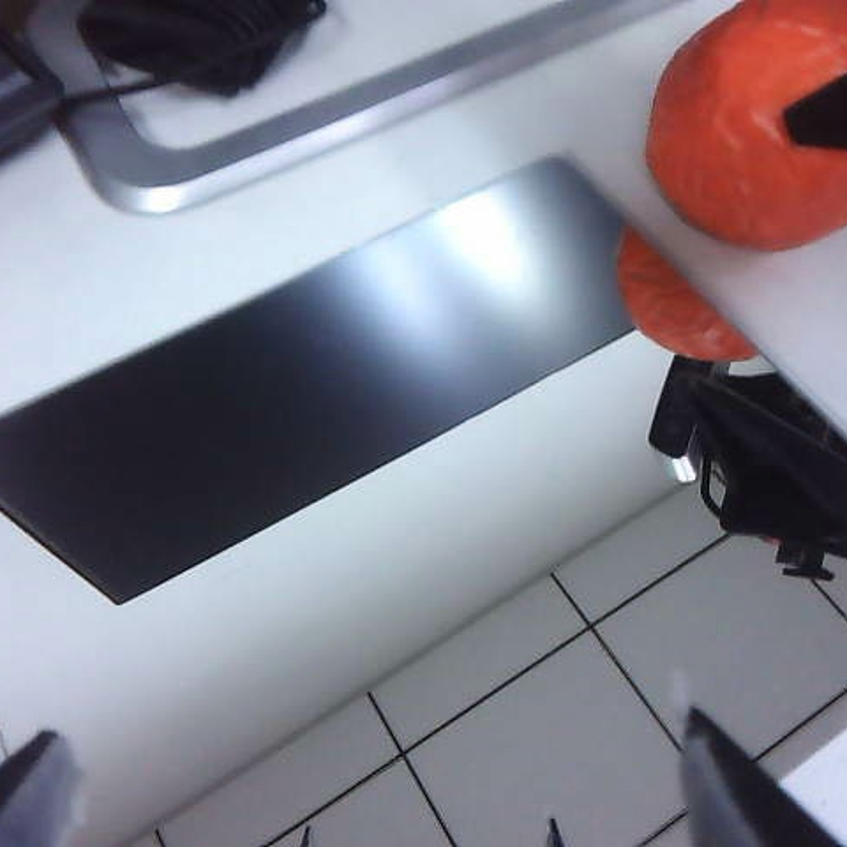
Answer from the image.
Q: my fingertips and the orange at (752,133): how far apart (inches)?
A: Approximately 7.5 inches.
